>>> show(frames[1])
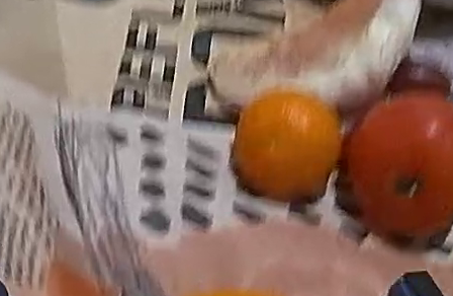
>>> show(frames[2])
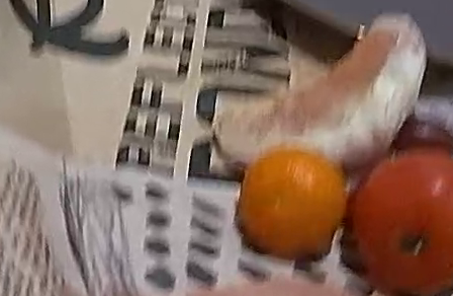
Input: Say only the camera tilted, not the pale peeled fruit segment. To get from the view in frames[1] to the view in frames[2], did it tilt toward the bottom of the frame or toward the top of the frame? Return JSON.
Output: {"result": "toward the top of the frame"}
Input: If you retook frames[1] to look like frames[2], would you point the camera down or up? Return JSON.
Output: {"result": "up"}
